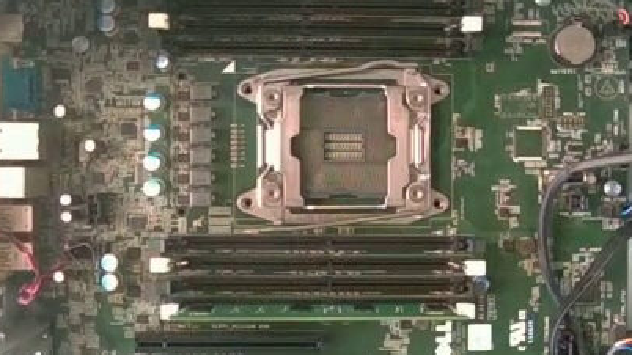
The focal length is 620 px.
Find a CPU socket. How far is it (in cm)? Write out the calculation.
Location: (343, 131)
Opposite edges: (258, 143), (429, 143)
Size in the image = 429 - 258 = 171 px
Real size ≈ 8.5 cm
Depth = focal length · real size / size in the image = 620 · 8.5 / 171 = 30.8 cm
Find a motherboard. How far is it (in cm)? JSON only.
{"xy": [272, 170], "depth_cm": 30.5}
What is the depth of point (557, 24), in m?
0.313
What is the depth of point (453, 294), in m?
0.307
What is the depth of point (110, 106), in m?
0.309
